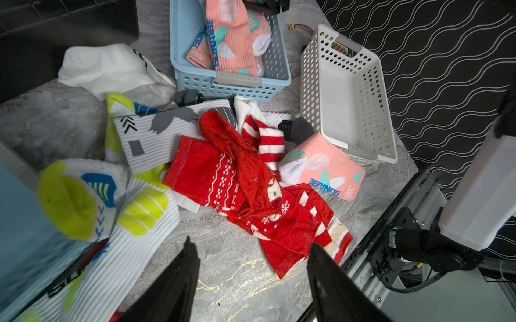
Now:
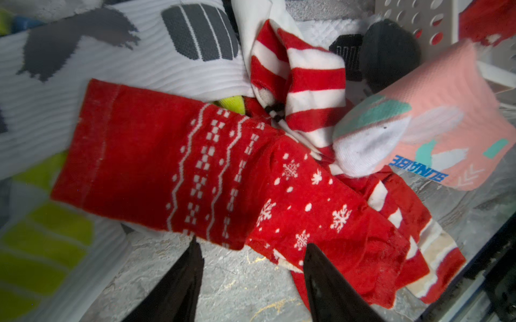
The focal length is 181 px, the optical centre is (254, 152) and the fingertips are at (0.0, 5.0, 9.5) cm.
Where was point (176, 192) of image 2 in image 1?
[213, 183]
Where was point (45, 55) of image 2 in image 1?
[160, 123]
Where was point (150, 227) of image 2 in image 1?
[198, 200]
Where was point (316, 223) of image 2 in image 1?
[272, 209]
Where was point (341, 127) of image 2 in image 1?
[282, 161]
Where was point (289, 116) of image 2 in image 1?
[259, 155]
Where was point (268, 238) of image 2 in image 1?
[249, 216]
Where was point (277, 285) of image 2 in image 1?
[252, 250]
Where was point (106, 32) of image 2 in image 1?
[185, 116]
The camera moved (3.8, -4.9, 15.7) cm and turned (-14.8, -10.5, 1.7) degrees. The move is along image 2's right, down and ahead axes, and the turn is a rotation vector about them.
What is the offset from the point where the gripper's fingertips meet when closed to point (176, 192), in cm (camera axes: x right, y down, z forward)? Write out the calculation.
Same point in image 1: (213, 183)
Lens distortion: small
Corrected for the turn = (213, 183) rotated by (14.8, 10.5, -1.7) degrees = (247, 136)
Disparity in x = 247 - 176 = 71 px
Pixels from centre = 247 - 254 = -7 px
Depth = (focal length · move right - pixels from centre · move ahead) / disparity = (181 · 3.8 - (-7) · 15.7) / 71 = (687.8 - (-109.9)) / 71 = 797.7 / 71 = 11.2 cm
Right of the camera ≈ -4.8 cm
Down from the camera ≈ 2.3 cm
From the fingertips = (right, down, depth) - fingertips = (-4.8, 2.3, 11.2) - (0.0, 5.0, 9.5) = (-4.8, -2.7, 1.7) cm
Between the fingers? no
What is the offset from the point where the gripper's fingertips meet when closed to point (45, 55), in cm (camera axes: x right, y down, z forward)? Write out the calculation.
Same point in image 1: (160, 123)
Lens distortion: small
Corrected for the turn = (160, 123) rotated by (14.8, 10.5, -1.7) degrees = (192, 78)
Disparity in x = 192 - 45 = 147 px
Pixels from centre = 192 - 254 = -62 px
Depth = (focal length · move right - pixels from centre · move ahead) / disparity = (181 · 3.8 - (-62) · 15.7) / 147 = (687.8 - (-973.4)) / 147 = 1661.2 / 147 = 11.3 cm
Right of the camera ≈ -13.1 cm
Down from the camera ≈ -5.7 cm
From the fingertips = (right, down, depth) - fingertips = (-13.1, -5.7, 11.3) - (0.0, 5.0, 9.5) = (-13.1, -10.7, 1.8) cm
Between the fingers? no
